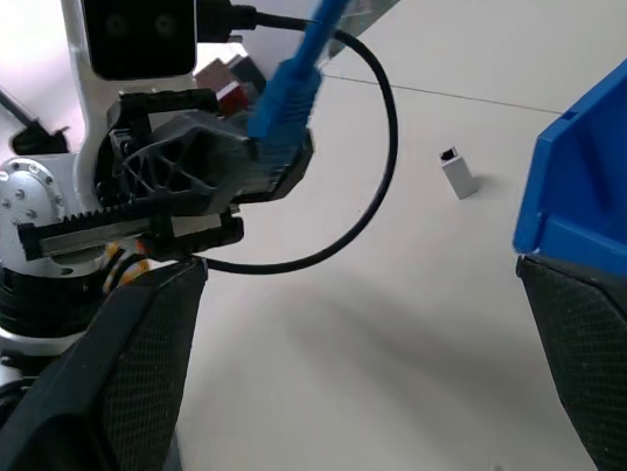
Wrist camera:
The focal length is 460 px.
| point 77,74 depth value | 163 millimetres |
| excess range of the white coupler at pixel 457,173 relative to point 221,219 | 168 millimetres |
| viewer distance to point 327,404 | 286 millimetres |
